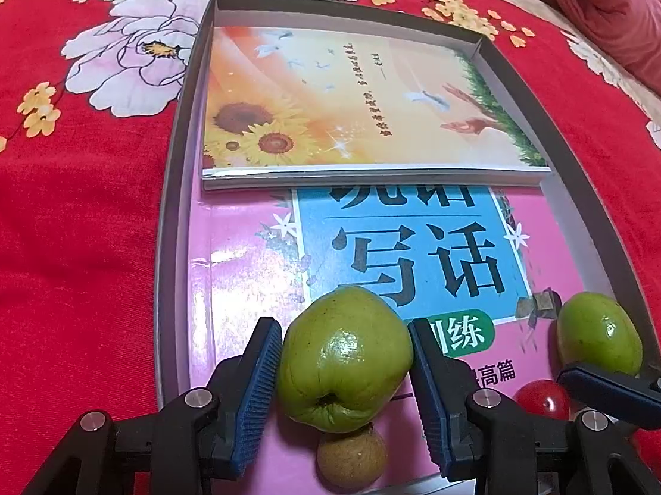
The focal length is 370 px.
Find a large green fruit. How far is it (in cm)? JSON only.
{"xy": [346, 353], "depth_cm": 9.6}
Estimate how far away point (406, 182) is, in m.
0.186
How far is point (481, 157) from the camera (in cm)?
19.8
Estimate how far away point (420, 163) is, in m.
0.181
